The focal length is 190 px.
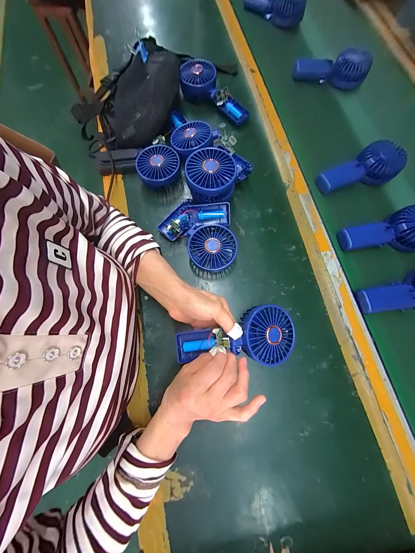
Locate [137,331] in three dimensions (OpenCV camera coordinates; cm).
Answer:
(-12.3, 9.8, 33.0)

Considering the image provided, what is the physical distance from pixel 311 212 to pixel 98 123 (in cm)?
53.5

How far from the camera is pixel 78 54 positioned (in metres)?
1.387

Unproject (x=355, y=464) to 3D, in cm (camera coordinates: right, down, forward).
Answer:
(22.8, 29.1, 28.9)

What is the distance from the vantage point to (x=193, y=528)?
269mm

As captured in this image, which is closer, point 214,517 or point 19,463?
point 19,463

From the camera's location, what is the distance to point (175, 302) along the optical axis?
0.836 feet

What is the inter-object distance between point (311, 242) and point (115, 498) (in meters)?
0.474

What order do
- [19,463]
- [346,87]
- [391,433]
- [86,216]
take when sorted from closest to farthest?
1. [19,463]
2. [86,216]
3. [391,433]
4. [346,87]

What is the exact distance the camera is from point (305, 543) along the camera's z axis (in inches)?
10.51

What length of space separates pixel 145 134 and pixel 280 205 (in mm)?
327

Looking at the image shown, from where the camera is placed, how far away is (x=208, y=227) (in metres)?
0.341

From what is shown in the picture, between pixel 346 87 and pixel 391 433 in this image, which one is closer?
pixel 391 433

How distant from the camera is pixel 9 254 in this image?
0.467 ft

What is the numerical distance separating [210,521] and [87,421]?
0.844 ft

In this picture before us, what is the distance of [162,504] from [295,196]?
1.903 feet

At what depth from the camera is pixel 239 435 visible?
0.297m

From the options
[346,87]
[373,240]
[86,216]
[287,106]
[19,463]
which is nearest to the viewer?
[19,463]

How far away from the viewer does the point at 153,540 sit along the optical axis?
0.260m

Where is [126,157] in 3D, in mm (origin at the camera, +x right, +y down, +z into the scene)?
(-174, -255, 402)

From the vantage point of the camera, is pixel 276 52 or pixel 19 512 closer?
pixel 19 512

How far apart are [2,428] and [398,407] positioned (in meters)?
0.496

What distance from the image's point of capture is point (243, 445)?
0.292 metres
